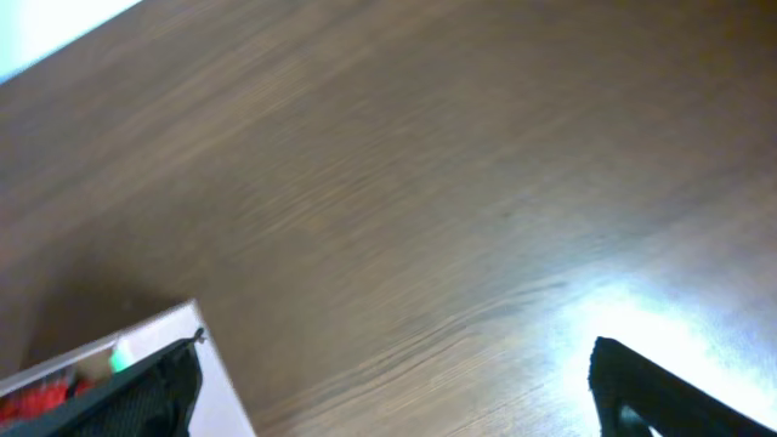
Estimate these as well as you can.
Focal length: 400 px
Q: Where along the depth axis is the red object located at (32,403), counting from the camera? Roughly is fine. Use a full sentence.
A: Relative to the camera, the red object located at (32,403) sits at a depth of 13 inches.
